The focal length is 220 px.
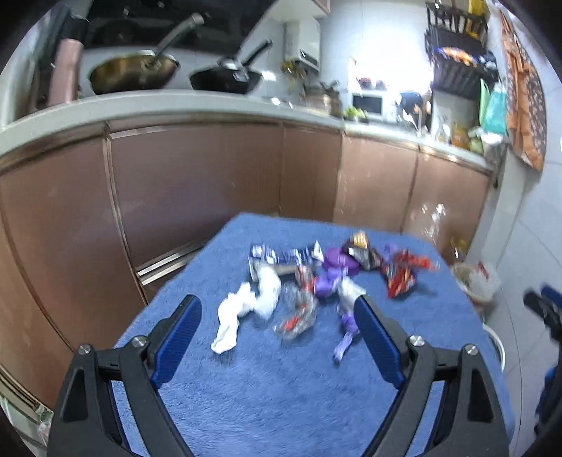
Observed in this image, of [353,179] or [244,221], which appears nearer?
[244,221]

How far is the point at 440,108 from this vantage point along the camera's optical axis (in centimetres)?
104.0

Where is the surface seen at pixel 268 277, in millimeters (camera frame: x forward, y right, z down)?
(342, -15, 66)

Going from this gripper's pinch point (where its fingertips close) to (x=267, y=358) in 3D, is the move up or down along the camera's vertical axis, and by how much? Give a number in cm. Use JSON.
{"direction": "down", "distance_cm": 11.6}

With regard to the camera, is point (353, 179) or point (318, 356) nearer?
point (318, 356)

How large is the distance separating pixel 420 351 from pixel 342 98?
75.47 inches

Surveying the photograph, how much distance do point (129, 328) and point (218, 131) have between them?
47.7 cm

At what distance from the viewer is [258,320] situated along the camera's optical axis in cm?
29.6

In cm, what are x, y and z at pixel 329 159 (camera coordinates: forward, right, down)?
(107.5, 27.6, -41.2)

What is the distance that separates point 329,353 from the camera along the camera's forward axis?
246 millimetres

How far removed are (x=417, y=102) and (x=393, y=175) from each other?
25.26 inches

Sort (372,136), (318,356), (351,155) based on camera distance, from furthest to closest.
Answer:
1. (351,155)
2. (372,136)
3. (318,356)

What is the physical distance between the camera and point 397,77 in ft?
4.02

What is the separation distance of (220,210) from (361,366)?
0.52m

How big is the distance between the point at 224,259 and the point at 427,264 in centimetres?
39.6

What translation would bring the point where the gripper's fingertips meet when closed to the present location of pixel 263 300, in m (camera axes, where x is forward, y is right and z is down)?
(0.176, -0.020, 0.059)

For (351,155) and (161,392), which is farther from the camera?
(351,155)

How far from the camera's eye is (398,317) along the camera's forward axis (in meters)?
0.30

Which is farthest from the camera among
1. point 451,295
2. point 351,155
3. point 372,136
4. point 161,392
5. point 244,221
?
point 351,155

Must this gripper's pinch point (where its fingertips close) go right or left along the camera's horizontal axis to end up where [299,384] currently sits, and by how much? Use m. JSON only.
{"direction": "right", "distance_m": 0.026}

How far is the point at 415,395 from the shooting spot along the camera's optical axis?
4.3 cm

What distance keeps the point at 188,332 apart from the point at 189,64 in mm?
1204

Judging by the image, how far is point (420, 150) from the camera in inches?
35.14

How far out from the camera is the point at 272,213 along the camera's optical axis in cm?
80.3

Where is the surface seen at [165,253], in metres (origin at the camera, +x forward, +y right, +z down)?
(0.480, -0.277, 0.041)

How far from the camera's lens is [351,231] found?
56.4cm

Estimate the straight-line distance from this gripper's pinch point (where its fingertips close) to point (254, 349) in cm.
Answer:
16.4
